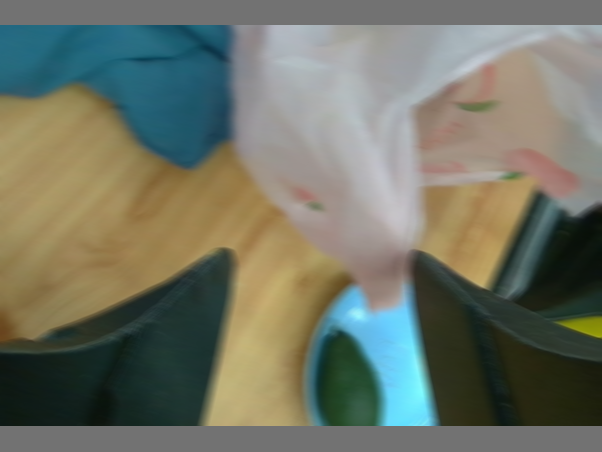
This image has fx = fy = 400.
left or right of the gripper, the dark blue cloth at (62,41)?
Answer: left
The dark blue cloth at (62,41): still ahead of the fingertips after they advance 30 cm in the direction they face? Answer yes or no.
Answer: no
